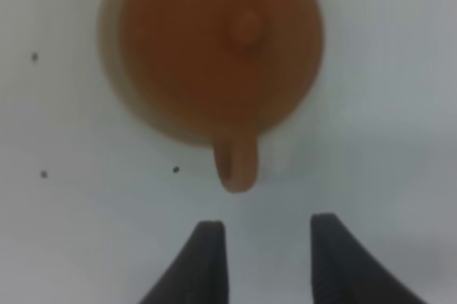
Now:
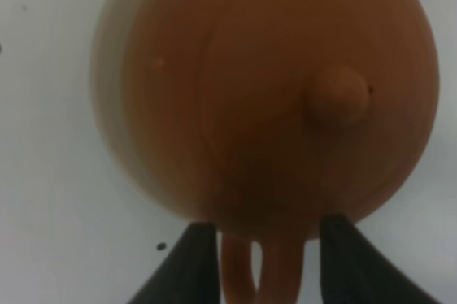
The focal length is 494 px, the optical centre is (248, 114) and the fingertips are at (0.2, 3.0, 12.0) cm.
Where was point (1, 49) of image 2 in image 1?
[37, 57]
